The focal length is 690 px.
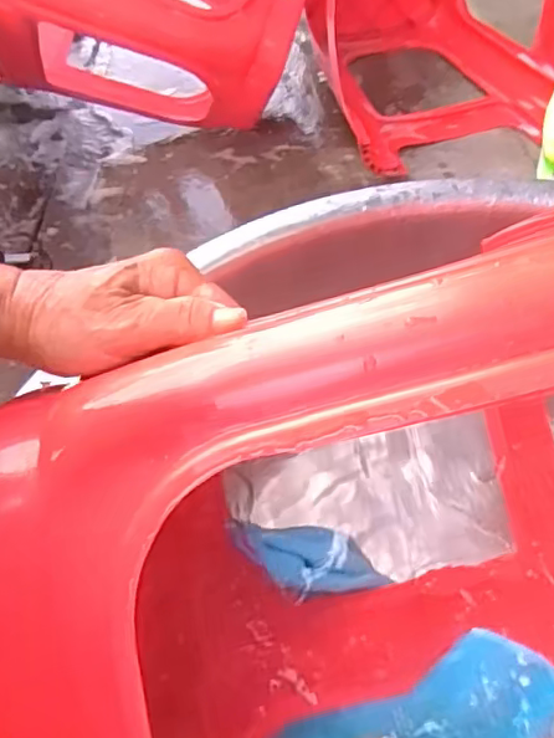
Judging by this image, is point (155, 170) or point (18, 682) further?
point (155, 170)

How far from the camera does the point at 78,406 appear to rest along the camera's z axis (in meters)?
0.324

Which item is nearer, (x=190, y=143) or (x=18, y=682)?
(x=18, y=682)

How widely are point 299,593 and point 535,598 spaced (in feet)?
0.577

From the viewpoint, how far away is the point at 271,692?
477 millimetres

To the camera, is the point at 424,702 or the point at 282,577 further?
the point at 282,577

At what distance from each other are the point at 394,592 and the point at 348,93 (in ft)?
2.757

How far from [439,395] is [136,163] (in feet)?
2.924

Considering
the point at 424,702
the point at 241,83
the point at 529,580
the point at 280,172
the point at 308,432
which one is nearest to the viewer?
the point at 308,432

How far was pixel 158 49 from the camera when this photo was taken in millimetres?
849

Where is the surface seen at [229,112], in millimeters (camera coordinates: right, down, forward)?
(-70, -373, 983)

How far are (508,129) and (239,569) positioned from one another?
77.2 cm

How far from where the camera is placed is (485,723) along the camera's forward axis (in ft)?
1.520

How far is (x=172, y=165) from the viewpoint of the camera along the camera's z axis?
105.5 cm

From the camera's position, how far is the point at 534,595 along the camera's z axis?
0.519m

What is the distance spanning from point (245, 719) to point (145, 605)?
0.097 metres

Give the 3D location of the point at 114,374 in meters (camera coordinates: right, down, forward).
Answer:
(-0.073, 0.002, 0.318)

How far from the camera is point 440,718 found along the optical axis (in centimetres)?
46.6

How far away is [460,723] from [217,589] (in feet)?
0.602

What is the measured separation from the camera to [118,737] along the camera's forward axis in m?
0.300

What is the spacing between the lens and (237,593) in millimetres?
513

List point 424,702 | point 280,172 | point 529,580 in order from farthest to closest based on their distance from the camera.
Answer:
1. point 280,172
2. point 529,580
3. point 424,702

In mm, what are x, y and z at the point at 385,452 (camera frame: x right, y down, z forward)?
(102, 77, 646)
